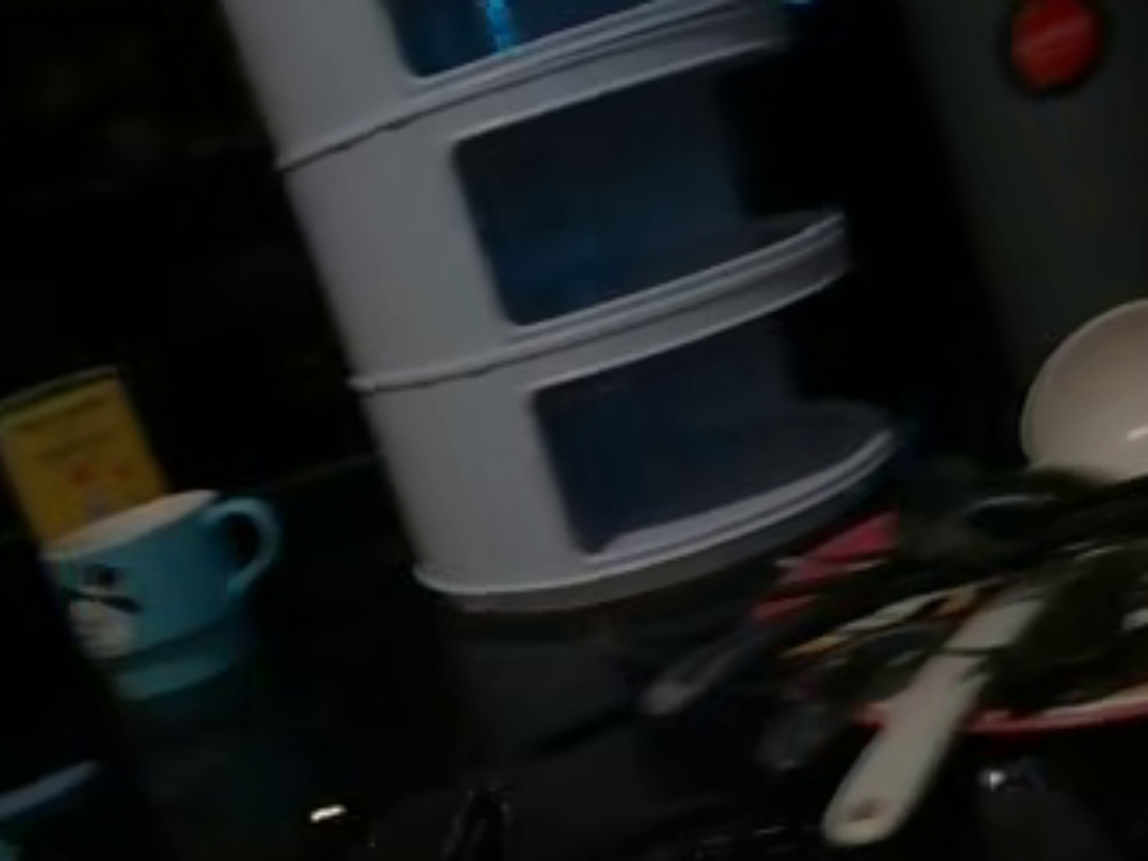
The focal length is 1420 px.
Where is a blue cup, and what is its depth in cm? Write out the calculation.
Position in the image: (152, 579)
Edges: (76, 629), (275, 553)
Span in the image = √((275 − 76)² + (629 − 553)²) = 213 px
Actual span ≈ 9.9 cm
Depth = focal length × actual span / span in the image = 1420 × 9.9 / 213 = 66.0 cm
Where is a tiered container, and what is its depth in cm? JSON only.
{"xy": [579, 334], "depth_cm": 56.8}
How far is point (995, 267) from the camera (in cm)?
68.5
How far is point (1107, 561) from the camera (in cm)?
39.8
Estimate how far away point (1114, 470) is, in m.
0.47
